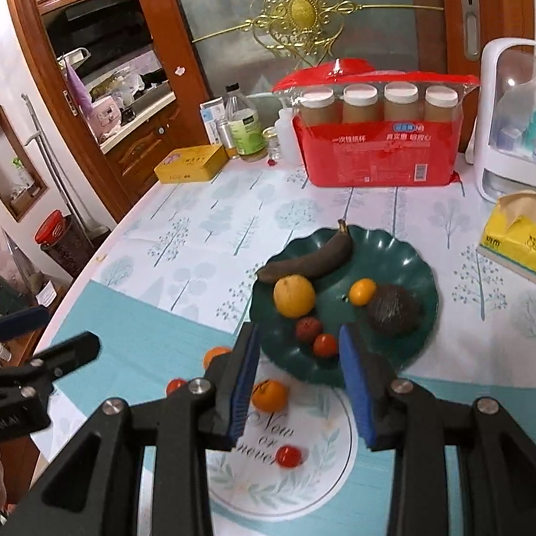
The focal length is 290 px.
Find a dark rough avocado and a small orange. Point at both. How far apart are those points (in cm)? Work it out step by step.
Dark rough avocado: at (392, 310), depth ≈ 29.7 cm
Small orange: at (269, 394), depth ≈ 28.5 cm
Difference across the image ≈ 15.8 cm
Depth difference = 29.7 - 28.5 = 1.2 cm
Straight-line distance = sqrt(difference across the image^2 + depth difference^2) = sqrt(15.8^2 + 1.2^2) = 15.8 cm
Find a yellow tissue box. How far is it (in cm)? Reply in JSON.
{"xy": [202, 162], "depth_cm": 63.9}
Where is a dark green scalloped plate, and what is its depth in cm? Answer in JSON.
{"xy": [382, 258], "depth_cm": 40.1}
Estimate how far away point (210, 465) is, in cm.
26.2
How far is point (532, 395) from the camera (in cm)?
23.2
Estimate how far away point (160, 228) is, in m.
0.57
